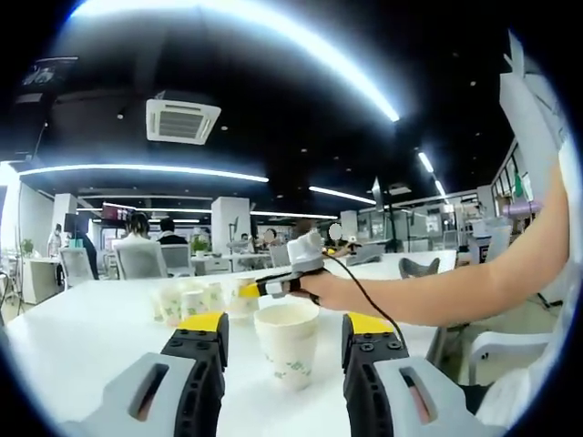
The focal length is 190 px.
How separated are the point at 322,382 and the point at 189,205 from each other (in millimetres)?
5879

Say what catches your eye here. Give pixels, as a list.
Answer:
- white table (91, 337)

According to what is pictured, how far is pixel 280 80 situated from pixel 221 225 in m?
3.843

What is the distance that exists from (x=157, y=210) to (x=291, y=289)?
602.1cm

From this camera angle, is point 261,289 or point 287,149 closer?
point 261,289

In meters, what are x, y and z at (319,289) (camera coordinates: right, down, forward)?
(0.061, 0.127, 0.374)

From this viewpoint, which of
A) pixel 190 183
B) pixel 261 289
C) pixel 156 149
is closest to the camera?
pixel 261 289

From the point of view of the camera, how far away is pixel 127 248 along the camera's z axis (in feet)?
3.393

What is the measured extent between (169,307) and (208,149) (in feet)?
10.642

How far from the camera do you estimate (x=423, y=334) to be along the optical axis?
0.793 ft

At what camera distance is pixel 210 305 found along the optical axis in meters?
0.392

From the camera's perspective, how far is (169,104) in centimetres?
148.6

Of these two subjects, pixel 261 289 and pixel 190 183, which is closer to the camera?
pixel 261 289

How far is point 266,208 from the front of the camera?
5380mm

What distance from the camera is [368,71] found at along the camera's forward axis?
1.500 metres

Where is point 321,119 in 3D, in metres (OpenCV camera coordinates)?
(0.462, -1.565, 2.471)

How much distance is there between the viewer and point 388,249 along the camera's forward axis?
1929 mm

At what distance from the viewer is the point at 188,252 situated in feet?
6.466
